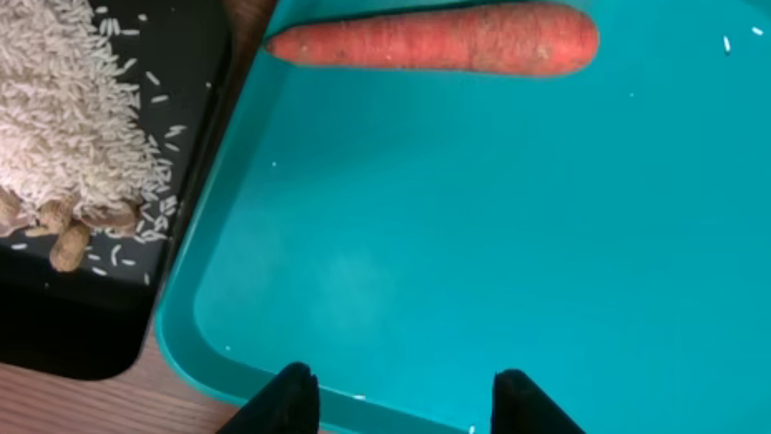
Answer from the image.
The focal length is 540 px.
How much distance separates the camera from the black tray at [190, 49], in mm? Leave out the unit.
218
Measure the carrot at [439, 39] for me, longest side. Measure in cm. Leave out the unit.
12.6
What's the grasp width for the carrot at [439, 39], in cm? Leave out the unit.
2.2
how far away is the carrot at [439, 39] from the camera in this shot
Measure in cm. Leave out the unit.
20.1
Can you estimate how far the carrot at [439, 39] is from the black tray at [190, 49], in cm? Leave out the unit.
10.1
